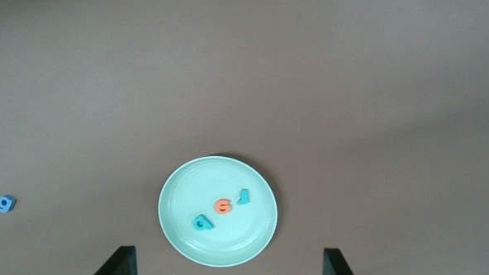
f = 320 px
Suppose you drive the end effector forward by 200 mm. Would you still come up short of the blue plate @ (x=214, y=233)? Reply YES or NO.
YES
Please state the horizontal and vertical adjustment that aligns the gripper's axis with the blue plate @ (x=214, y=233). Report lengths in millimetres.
55 mm left, 150 mm down
